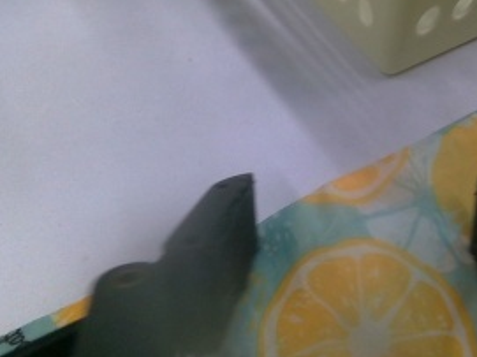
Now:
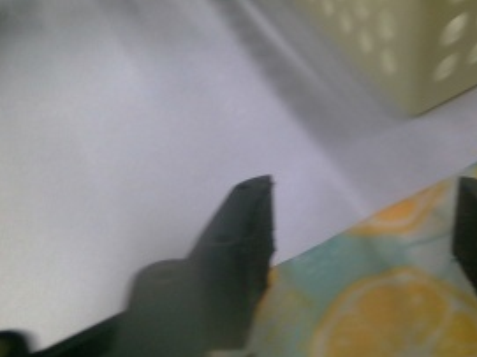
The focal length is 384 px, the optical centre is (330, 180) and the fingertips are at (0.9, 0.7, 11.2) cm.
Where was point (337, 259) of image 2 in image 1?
[291, 231]
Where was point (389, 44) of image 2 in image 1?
out of view
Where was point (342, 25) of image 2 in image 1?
out of view
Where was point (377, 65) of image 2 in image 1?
[353, 19]
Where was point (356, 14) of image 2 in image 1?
out of view
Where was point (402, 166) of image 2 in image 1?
[370, 129]
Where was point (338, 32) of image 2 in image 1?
out of view
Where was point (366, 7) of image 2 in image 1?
out of view
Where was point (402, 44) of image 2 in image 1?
out of view
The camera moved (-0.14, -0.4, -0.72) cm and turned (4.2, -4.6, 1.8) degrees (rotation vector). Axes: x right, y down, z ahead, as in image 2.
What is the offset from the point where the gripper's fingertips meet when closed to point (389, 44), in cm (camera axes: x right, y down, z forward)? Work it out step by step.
In image 1: out of view, so can't triangulate
Depth ~ 12.9 cm
Right of the camera = (x - centre x) * depth / focal length = (389 - 330) * 12.9 / 384 = 2.0 cm
Down from the camera = (y - centre y) * depth / focal length = (44 - 180) * 12.9 / 384 = -4.6 cm
Offset = (right, down, depth) - fingertips = (2.0, -4.6, 12.9) - (0.9, 0.7, 11.2) = (1.1, -5.3, 1.7) cm
Between the fingers? no
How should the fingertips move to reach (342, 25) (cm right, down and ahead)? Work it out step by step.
In image 1: out of view, so can't triangulate
Depth ~ 15.3 cm
Right of the camera = (x - centre x) * depth / focal length = (342 - 330) * 15.3 / 384 = 0.5 cm
Down from the camera = (y - centre y) * depth / focal length = (25 - 180) * 15.3 / 384 = -6.2 cm
Offset = (right, down, depth) - fingertips = (0.5, -6.2, 15.3) - (0.9, 0.7, 11.2) = (-0.4, -6.9, 4.1) cm
Between the fingers? no
